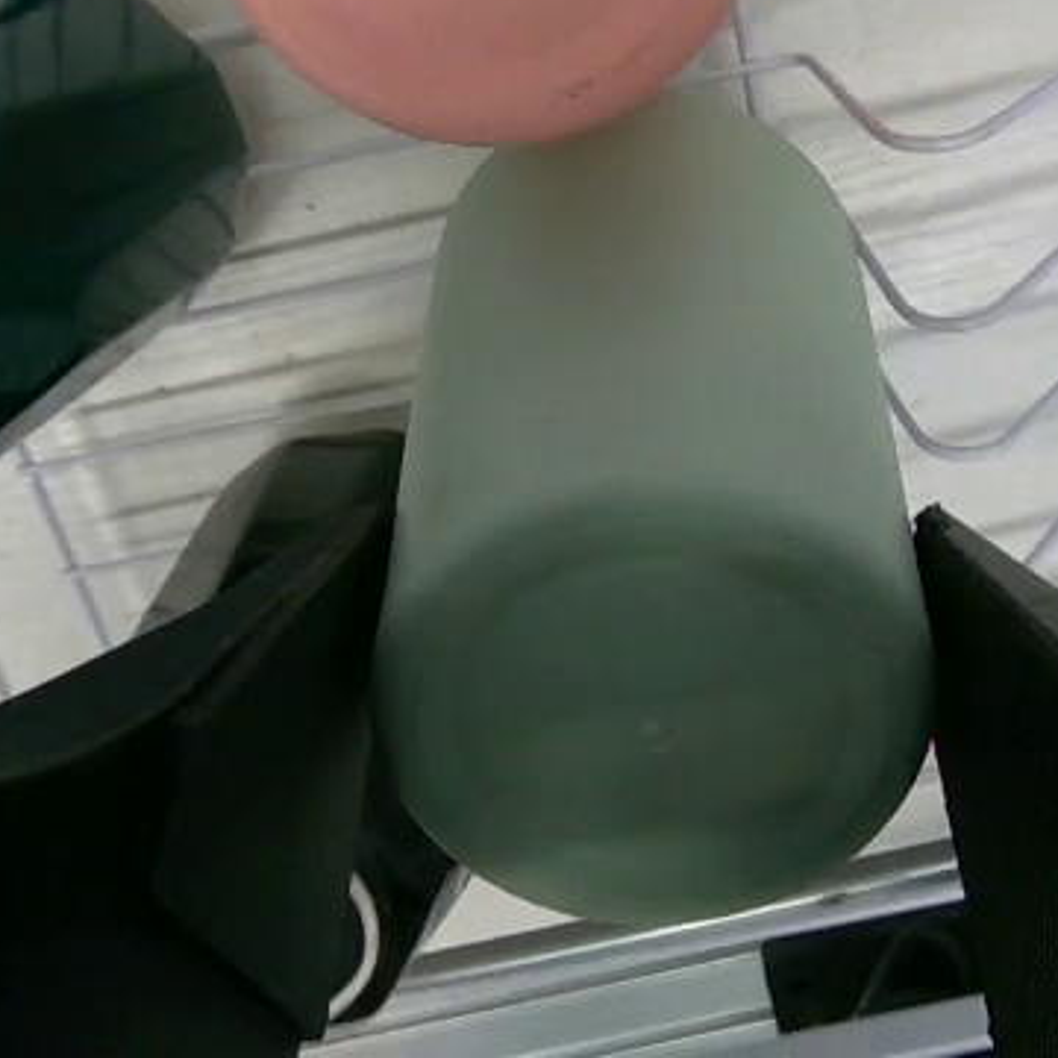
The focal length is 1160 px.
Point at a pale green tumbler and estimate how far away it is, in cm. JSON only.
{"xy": [650, 668], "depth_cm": 11.8}
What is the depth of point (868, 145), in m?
0.285
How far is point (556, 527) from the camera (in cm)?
11.4
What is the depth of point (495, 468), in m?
0.123
